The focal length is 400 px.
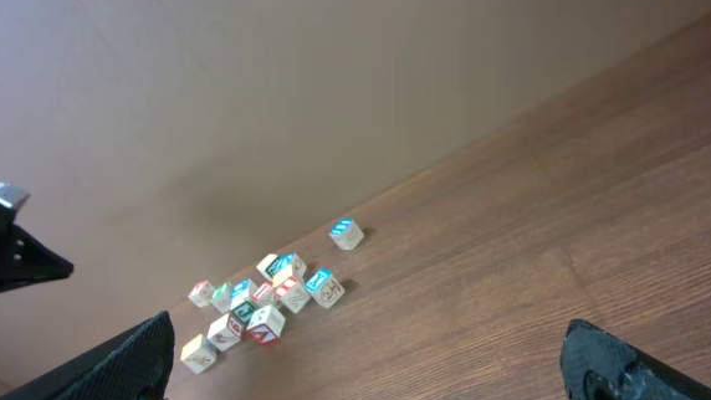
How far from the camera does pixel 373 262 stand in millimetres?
492

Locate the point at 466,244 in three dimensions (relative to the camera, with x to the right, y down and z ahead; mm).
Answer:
(116, 46, 416)

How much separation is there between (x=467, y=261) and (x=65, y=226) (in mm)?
688

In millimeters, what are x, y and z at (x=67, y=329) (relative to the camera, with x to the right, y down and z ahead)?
(-574, 259, 821)

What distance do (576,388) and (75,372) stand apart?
0.098m

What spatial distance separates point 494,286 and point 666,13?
462mm

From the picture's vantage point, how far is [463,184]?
51.8 cm

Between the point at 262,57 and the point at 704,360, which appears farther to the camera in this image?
the point at 262,57

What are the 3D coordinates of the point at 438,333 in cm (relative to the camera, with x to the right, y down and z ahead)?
(7.0, 11.3, 34.2)

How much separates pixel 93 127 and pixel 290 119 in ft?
0.993

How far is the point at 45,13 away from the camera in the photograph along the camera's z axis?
548 mm

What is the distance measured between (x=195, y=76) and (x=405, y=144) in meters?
0.321

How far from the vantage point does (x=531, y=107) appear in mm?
576

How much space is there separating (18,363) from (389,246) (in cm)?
88.1

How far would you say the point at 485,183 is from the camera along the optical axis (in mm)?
491

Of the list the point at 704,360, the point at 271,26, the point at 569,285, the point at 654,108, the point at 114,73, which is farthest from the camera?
the point at 114,73

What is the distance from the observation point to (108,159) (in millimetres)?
645

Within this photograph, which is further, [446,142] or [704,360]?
[446,142]

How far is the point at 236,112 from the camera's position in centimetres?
60.0

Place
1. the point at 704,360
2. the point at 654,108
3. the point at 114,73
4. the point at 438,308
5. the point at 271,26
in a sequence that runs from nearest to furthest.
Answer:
the point at 704,360
the point at 438,308
the point at 654,108
the point at 271,26
the point at 114,73

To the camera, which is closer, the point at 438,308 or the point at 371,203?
the point at 438,308

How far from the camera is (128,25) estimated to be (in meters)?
0.551

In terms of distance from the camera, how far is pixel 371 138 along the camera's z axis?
0.609 m
